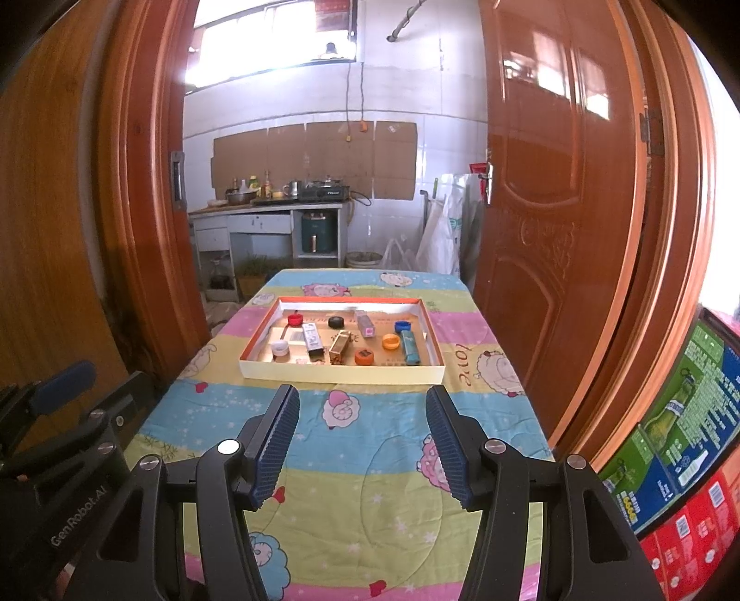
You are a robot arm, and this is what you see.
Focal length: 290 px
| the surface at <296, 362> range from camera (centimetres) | 43.7 |
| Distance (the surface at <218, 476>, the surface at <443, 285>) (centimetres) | 73.1 |
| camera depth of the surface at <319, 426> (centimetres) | 32.6 |
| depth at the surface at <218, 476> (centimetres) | 6.2 |
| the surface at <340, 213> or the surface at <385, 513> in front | surface at <385, 513> |
